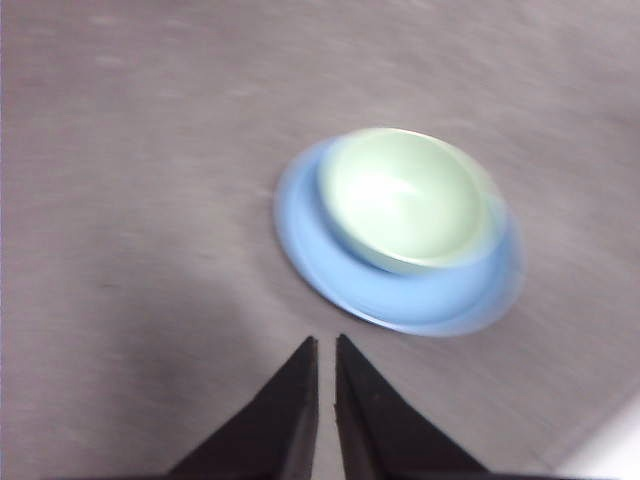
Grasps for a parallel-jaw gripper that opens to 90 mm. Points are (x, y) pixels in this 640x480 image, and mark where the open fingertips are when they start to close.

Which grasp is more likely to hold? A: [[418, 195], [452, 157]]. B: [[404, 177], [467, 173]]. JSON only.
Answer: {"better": "A", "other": "slips"}

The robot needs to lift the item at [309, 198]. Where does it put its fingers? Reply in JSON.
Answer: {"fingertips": [[323, 248], [372, 239]]}

